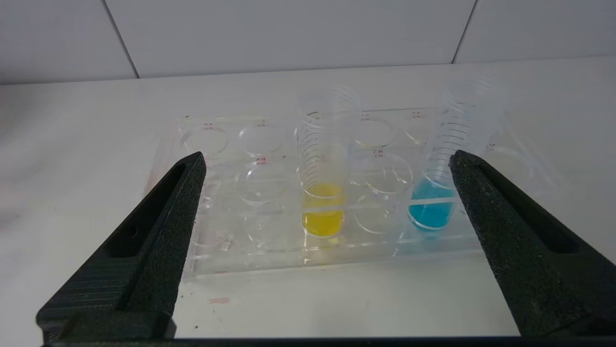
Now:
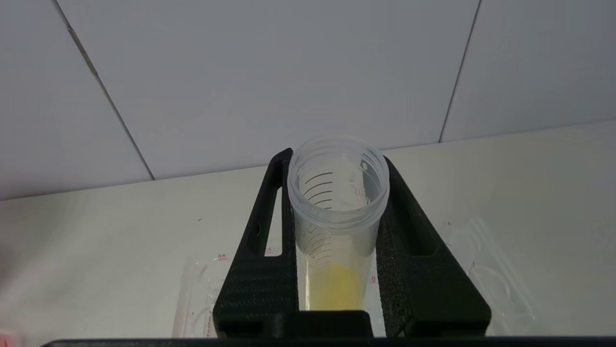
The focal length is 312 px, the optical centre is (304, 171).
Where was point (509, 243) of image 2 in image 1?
[519, 160]
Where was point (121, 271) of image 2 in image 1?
[99, 160]
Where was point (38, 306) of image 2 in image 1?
[5, 185]
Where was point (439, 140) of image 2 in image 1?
[452, 61]
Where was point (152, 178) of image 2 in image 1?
[136, 76]
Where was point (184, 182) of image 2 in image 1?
[172, 83]
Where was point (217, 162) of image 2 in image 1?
[210, 63]
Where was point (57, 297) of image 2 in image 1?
[27, 178]
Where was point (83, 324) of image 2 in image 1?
[54, 204]
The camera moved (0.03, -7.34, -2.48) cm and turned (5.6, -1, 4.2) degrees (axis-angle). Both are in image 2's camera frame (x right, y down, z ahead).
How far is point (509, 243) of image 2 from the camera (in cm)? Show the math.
In image 1: (519, 160)
Lens distortion: small
Without the rotation = (519, 160) rotated by (-5.6, 1, -4.2) degrees = (527, 174)
Disparity in y = 174 - 243 = -69 px
Pixels from centre = 174 - 171 = 3 px
Depth = (focal length * move down - pixels from centre * move ahead) / disparity = (312 * (-7.34) - 3 * (-2.48)) / (-69) = (-2290.08 - (-7.44)) / (-69) = -2282.64 / (-69) = 33.1 cm
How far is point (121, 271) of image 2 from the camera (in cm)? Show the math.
In image 1: (99, 160)
Lens distortion: small
Without the rotation = (99, 160) rotated by (-5.6, 1, -4.2) degrees = (107, 205)
Disparity in y = 205 - 271 = -66 px
Pixels from centre = 205 - 171 = 34 px
Depth = (focal length * move down - pixels from centre * move ahead) / disparity = (312 * (-7.34) - 34 * (-2.48)) / (-66) = (-2290.08 - (-84.32)) / (-66) = -2205.76 / (-66) = 33.4 cm
